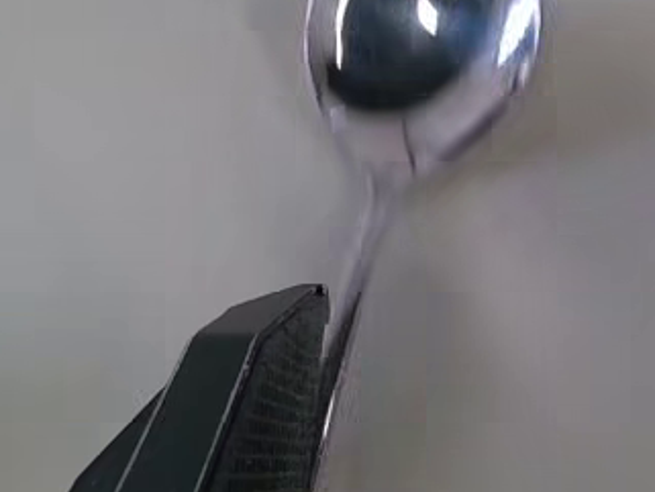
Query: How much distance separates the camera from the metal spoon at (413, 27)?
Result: It's about 138 mm away.
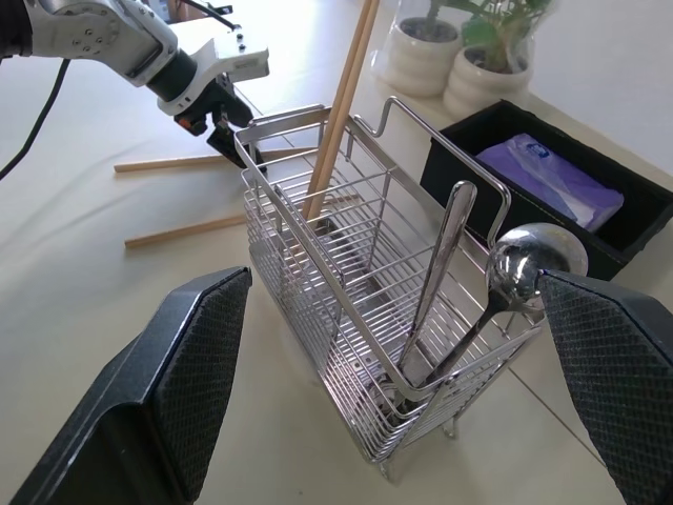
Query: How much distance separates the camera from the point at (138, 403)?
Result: It's about 55 mm away.
